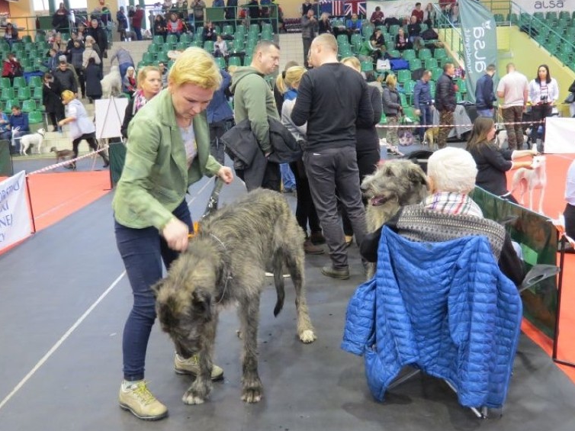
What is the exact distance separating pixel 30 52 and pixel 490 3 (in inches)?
604

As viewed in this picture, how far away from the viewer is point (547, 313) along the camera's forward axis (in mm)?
3303

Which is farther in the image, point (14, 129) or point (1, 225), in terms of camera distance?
point (14, 129)

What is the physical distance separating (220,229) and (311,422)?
3.25ft

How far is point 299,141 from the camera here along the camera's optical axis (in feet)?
14.9

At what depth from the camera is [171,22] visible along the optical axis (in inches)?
703

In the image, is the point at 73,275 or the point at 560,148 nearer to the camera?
the point at 73,275

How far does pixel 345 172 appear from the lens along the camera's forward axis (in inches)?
166

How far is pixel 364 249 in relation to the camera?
8.93ft

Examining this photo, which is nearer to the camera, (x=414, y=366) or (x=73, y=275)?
(x=414, y=366)

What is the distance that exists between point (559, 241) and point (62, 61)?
12.4 meters

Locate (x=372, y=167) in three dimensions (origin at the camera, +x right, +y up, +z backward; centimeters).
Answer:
(74, 42, -487)

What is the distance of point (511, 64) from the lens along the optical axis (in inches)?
437

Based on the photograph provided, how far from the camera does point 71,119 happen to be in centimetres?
1002

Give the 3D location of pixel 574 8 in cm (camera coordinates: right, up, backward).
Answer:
(975, 702, -1912)

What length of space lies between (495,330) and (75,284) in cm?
334

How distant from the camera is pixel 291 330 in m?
3.59

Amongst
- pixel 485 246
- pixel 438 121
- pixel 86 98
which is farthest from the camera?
pixel 86 98

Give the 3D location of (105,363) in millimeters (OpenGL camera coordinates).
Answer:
(-1044, -849, -3184)

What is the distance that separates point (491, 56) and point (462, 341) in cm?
1066

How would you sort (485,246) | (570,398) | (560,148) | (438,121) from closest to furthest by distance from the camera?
1. (485,246)
2. (570,398)
3. (560,148)
4. (438,121)

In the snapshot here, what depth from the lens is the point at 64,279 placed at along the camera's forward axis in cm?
459

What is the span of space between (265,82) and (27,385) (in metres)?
2.57
